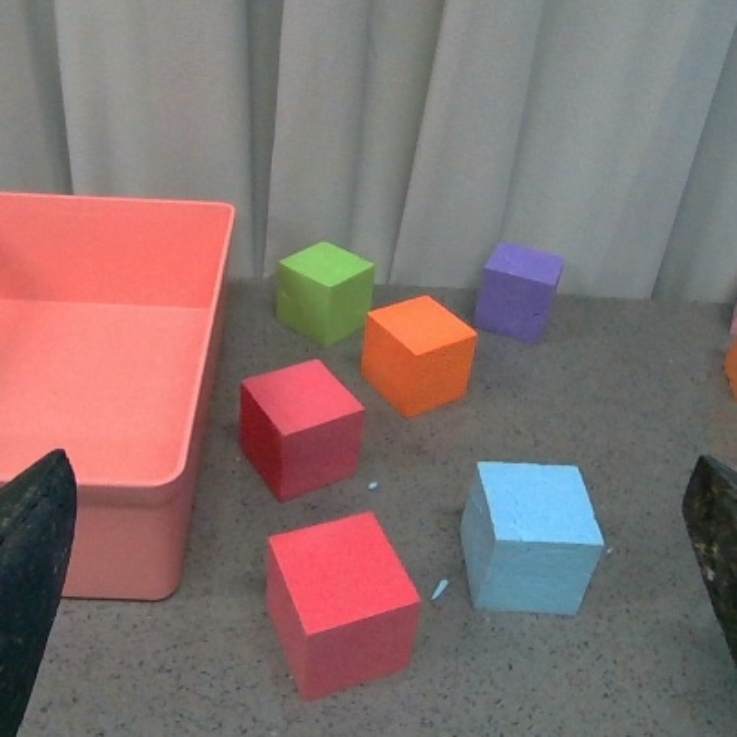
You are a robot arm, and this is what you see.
Suppose a gust pushed the blue block seen at (533, 544) leftward in the camera's view. Would that bring it nearer to the pink cube seen at (342, 595) side to side? yes
Swiping on a touchscreen showing this image from the pink cube seen at (342, 595) straight over to the blue block seen at (533, 544), would the swipe go left or right? right
